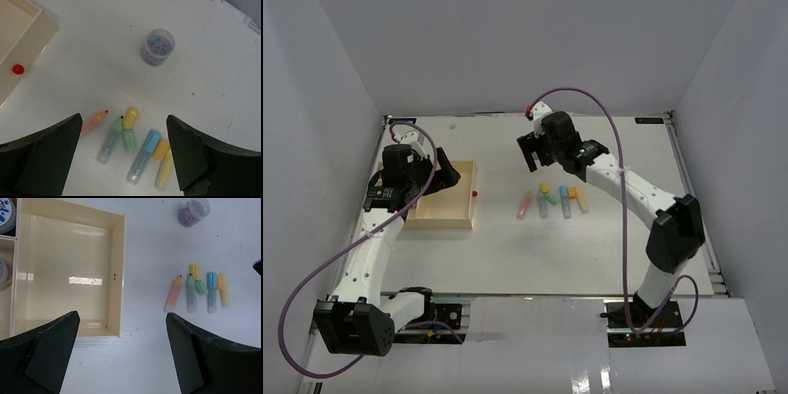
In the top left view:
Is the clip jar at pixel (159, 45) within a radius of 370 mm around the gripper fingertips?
yes
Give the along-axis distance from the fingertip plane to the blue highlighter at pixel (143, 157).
approx. 35 mm
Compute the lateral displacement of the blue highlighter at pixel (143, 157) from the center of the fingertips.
31 mm to the right
